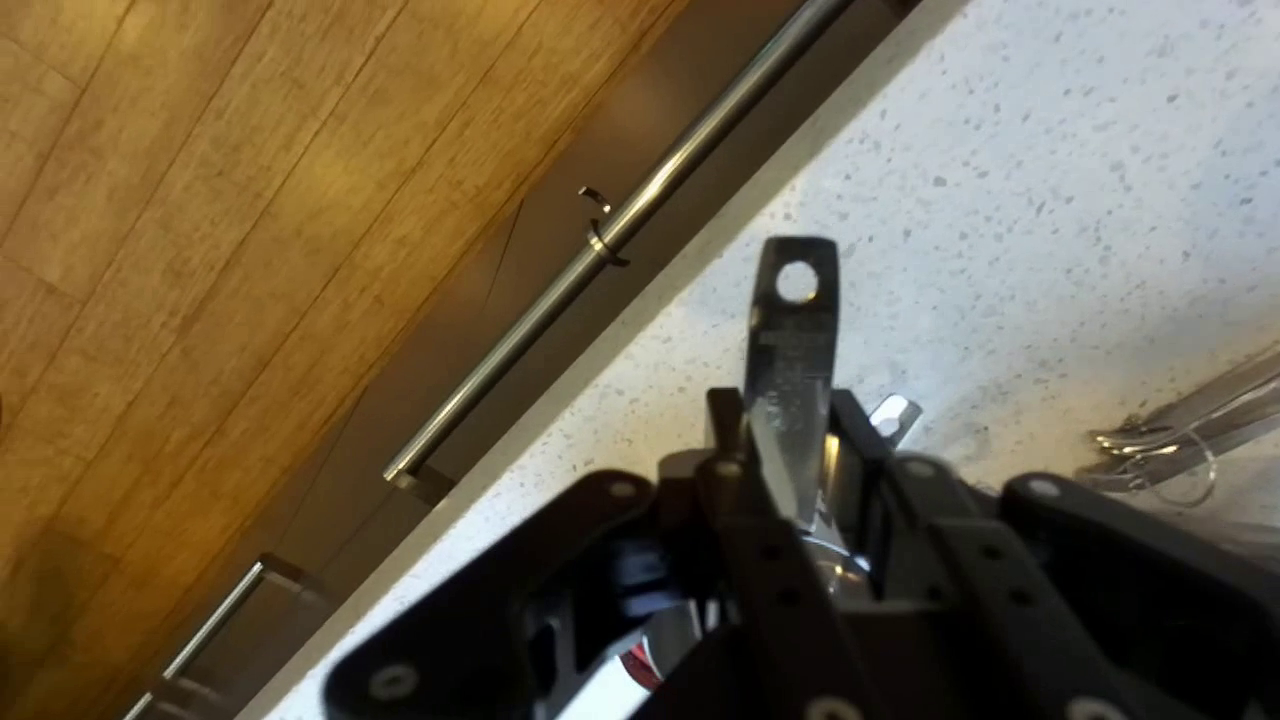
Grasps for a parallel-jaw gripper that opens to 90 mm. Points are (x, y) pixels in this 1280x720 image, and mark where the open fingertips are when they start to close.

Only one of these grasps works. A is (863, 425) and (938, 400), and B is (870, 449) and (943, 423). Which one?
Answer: A

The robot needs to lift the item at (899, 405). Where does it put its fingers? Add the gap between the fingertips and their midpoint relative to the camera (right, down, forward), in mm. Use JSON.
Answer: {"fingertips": [[890, 445], [906, 374]], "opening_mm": 33, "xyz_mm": [99, 19, 287]}

